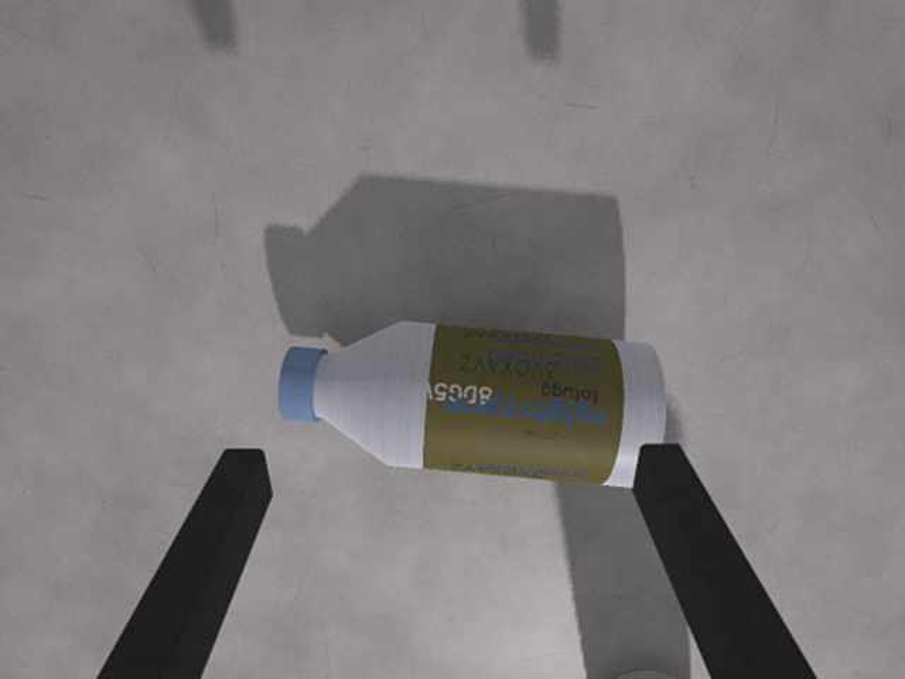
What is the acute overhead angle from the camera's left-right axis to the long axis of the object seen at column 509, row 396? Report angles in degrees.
5
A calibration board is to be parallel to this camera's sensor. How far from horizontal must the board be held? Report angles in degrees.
15
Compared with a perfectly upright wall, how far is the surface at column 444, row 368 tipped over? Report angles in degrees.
49
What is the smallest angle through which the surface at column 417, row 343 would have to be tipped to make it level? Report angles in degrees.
61
